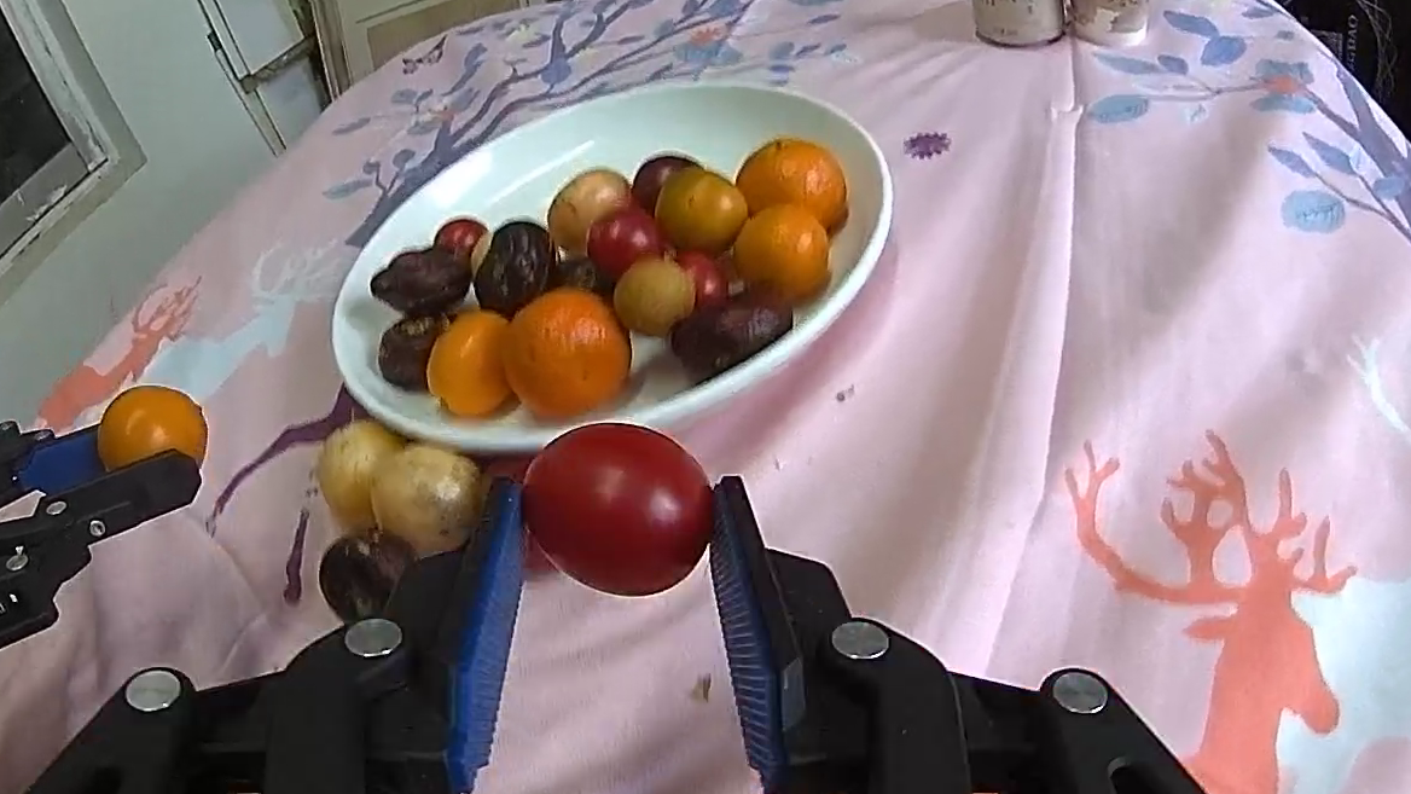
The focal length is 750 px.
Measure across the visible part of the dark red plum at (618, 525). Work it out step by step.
Physical size: about 3.0 cm
Edge pixels: (618, 423), (618, 596)
Size in the image = 596 - 423 = 173 px
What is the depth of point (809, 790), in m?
0.062
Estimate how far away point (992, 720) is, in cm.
6.4
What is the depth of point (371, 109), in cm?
68.6
